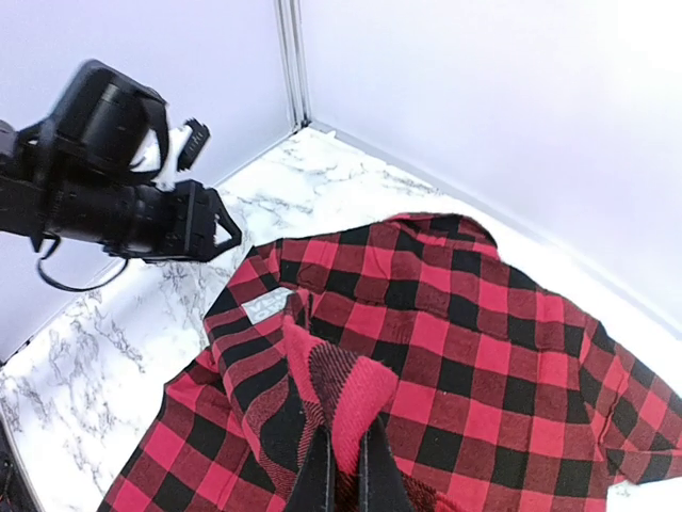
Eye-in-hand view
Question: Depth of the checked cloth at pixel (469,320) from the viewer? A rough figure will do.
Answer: 391 millimeters

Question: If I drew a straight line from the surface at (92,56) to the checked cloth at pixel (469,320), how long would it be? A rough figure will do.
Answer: 569 millimeters

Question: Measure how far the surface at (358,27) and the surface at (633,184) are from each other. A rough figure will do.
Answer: 439 millimeters

